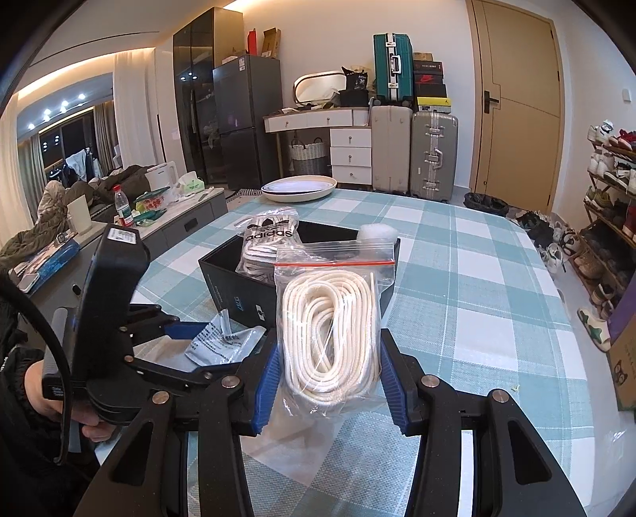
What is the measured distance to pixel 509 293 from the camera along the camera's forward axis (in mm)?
270

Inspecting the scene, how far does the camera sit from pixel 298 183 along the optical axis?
660 millimetres

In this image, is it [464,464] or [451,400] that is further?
[464,464]

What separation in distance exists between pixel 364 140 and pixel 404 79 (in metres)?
0.613

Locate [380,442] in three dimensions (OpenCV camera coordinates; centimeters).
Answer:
(3.8, 12.5, 14.9)

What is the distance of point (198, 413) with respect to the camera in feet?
0.210

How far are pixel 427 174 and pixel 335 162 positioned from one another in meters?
0.760

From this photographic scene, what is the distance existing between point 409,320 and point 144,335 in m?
0.261

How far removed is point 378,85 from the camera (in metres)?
1.396

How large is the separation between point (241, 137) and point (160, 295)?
7.398ft

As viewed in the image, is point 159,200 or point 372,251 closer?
point 372,251

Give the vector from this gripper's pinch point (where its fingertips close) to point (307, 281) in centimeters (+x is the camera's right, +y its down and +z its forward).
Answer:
(-1.3, -3.3, 0.5)

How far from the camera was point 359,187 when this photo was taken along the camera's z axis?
1.944 meters

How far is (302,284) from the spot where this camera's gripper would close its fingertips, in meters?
0.036

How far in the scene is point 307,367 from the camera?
0.343 feet

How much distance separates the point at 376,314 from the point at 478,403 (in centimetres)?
6.6

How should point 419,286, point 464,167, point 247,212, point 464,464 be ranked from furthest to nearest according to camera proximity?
1. point 464,167
2. point 247,212
3. point 419,286
4. point 464,464

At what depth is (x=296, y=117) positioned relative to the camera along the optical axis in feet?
5.702

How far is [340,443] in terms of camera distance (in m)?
0.151

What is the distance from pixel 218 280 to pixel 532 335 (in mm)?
356

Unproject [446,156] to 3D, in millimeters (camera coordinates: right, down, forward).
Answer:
(838, -859, 1468)

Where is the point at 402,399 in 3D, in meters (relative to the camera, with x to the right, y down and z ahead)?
(0.024, 0.041, 0.071)

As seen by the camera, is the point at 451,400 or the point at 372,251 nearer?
the point at 451,400

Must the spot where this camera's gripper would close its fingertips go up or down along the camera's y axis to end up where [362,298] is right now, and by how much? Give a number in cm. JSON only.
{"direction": "up", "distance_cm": 2.5}

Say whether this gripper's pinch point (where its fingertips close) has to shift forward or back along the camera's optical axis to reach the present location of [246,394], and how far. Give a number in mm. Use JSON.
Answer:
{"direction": "back", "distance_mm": 56}

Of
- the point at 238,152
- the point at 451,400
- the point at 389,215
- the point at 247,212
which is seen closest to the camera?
the point at 451,400

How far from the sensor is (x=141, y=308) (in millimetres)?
184
